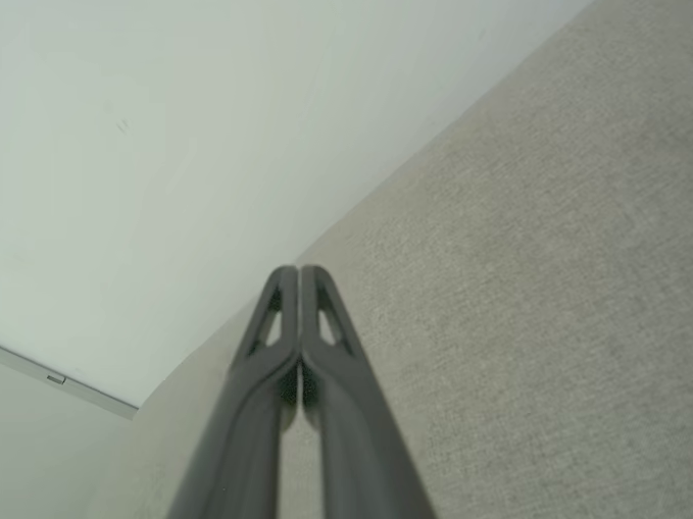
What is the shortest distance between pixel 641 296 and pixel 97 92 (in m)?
0.66

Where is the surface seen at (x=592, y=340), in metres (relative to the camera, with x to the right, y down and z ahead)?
(0.102, 0.034, 0.220)

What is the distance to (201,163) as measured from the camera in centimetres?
69.0

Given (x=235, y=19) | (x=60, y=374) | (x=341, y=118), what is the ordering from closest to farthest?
(x=235, y=19)
(x=341, y=118)
(x=60, y=374)

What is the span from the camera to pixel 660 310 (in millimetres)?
205

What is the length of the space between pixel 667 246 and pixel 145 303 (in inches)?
32.48

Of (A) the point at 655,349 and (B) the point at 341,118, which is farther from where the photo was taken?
(B) the point at 341,118

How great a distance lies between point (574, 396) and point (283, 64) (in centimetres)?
51.8

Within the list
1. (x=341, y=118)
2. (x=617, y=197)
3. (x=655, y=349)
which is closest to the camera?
(x=655, y=349)

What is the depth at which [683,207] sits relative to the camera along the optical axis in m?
0.22

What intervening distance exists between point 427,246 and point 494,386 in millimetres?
131

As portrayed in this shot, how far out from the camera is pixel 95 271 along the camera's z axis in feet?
2.72

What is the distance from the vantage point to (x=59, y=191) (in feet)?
2.39

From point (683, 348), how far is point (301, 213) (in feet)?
1.92

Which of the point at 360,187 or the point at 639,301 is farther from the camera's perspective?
the point at 360,187

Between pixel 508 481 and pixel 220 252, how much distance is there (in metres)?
0.64

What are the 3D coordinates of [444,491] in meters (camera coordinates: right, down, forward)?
(0.044, 0.106, 0.234)

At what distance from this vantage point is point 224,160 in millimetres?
687

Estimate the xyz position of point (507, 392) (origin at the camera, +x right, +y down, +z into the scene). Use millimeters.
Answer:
(73, 60, 236)

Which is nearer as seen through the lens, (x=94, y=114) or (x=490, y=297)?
(x=490, y=297)

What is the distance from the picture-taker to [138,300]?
0.87 m

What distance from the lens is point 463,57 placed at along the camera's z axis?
0.59 m

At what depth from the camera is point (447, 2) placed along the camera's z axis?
1.833ft
